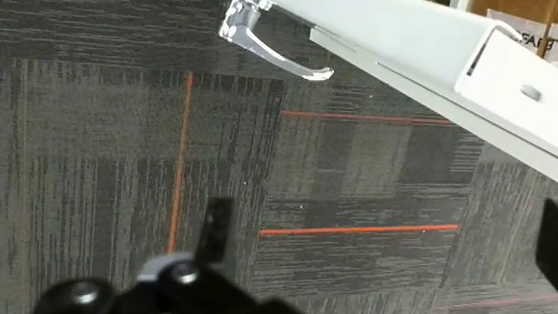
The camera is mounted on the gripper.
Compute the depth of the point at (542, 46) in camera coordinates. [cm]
79.7 cm
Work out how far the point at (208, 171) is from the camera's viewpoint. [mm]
1316 mm
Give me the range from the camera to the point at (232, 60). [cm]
122.9 cm
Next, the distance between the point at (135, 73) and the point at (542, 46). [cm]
76.7 cm
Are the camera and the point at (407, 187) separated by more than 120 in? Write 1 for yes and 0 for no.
0
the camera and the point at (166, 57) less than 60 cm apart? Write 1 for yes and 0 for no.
0
